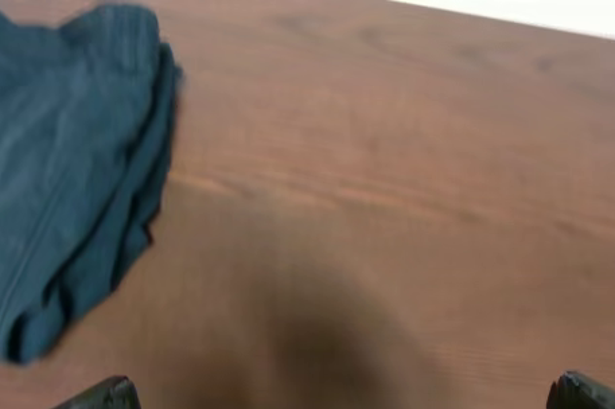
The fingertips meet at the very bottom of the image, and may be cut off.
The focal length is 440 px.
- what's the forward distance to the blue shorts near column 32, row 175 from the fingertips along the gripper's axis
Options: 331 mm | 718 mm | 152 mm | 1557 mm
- 152 mm
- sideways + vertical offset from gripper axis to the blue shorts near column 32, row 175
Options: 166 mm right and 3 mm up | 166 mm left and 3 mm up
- 166 mm left and 3 mm up
